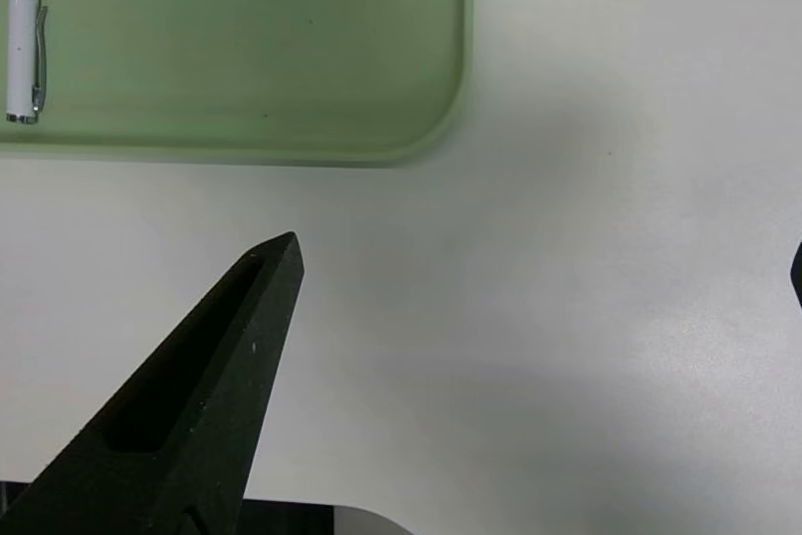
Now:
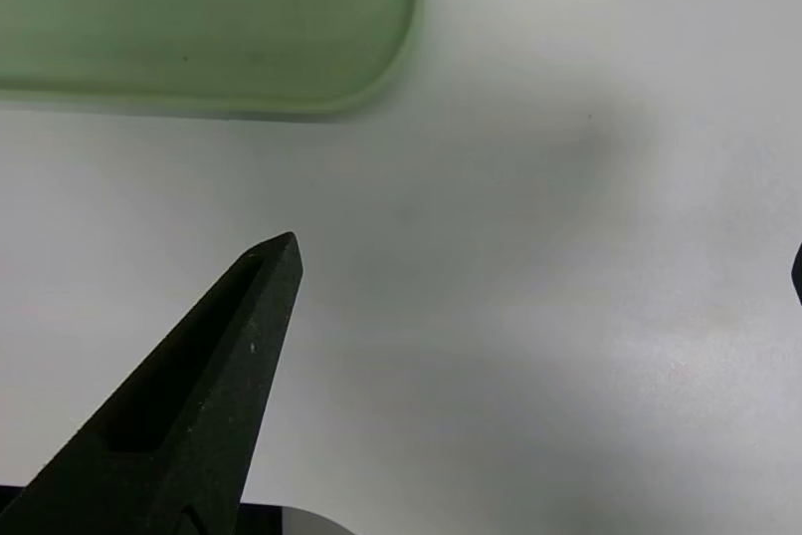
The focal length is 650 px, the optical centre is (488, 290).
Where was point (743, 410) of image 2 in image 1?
[758, 417]
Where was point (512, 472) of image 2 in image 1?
[550, 474]
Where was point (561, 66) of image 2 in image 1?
[589, 115]
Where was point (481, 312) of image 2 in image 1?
[520, 331]
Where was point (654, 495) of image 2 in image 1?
[678, 495]
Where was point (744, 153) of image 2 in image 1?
[753, 188]
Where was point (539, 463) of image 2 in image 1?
[574, 466]
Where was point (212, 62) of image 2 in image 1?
[287, 117]
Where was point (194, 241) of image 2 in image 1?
hidden
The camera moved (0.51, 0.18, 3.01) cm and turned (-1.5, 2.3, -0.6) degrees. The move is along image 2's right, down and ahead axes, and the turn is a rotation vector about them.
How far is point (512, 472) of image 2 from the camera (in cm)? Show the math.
Same point in image 1: (550, 474)
Lens distortion: small
Without the rotation = (550, 474) rotated by (1.5, -2.3, 0.6) degrees = (522, 456)
Parallax in y = 456 - 472 = -16 px
Pixels from centre = 456 - 290 = 166 px
Depth = (focal length × move down - pixels from centre × move ahead) / parallax = (650 × 0.18 - 166 × 3.01) / (-16) = (117 - 499.66) / (-16) = -382.66 / (-16) = 23.9 cm
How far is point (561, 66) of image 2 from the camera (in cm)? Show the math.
Same point in image 1: (589, 115)
Lens distortion: small
Without the rotation = (589, 115) rotated by (1.5, -2.3, 0.6) degrees = (565, 99)
Parallax in y = 99 - 66 = 33 px
Pixels from centre = 99 - 290 = -191 px
Depth = (focal length × move down - pixels from centre × move ahead) / parallax = (650 × 0.18 - (-191) × 3.01) / 33 = (117 - (-574.91)) / 33 = 691.91 / 33 = 21.0 cm
